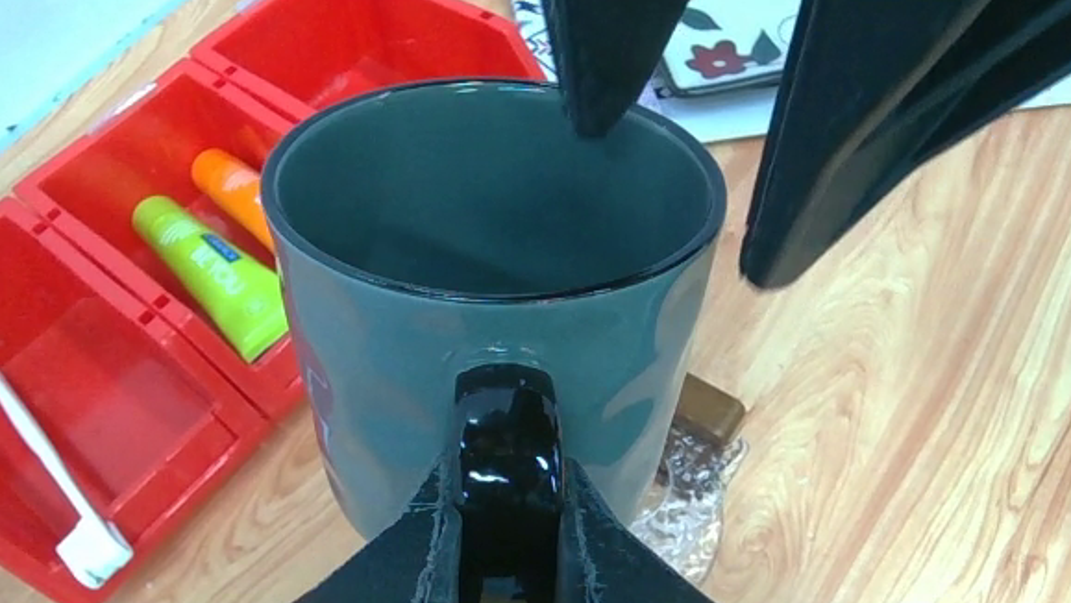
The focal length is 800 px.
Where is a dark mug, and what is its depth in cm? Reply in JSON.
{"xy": [494, 243], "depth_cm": 20.8}
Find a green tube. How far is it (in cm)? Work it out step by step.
Position in the image: (233, 287)
Edges: (187, 289), (236, 249)
Apparent size = √((236 − 187)² + (289 − 249)²) = 63 px
True size ≈ 3.3 cm
Depth = focal length × true size ÷ apparent size = 800 × 3.3 ÷ 63 = 41.9 cm
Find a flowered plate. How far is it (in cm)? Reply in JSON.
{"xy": [740, 19], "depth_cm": 51.5}
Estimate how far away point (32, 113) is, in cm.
57.1
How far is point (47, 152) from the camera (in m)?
0.533
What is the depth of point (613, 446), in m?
0.155
